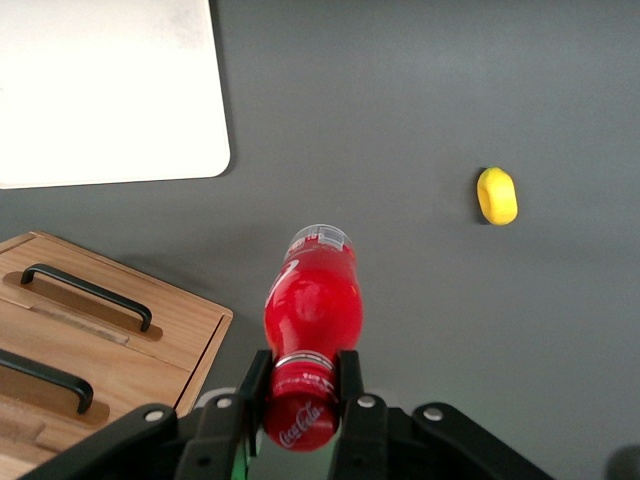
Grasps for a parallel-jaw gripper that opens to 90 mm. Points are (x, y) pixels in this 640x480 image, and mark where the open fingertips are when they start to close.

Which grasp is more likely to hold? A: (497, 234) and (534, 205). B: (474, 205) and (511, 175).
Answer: B

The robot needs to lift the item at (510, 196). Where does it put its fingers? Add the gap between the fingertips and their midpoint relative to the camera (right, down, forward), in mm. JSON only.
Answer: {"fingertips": [[468, 199], [518, 190]], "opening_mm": 72, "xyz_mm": [241, -65, 549]}

